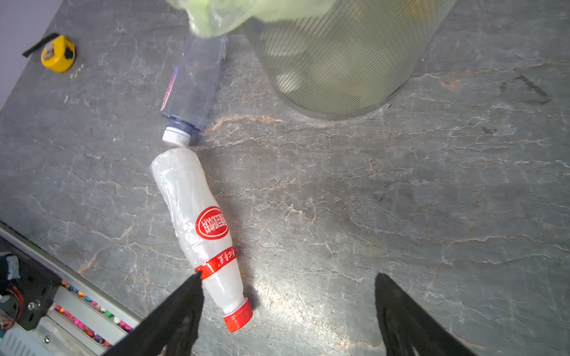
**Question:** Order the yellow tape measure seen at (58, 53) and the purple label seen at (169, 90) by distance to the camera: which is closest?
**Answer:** the purple label

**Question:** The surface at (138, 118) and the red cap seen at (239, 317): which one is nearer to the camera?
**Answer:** the red cap seen at (239, 317)

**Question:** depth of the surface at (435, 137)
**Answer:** 24.2cm

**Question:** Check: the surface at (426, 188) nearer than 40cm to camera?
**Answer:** yes

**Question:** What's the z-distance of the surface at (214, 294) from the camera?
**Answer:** 22.0cm

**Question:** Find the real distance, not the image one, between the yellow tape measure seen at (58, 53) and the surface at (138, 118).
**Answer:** 22.8cm

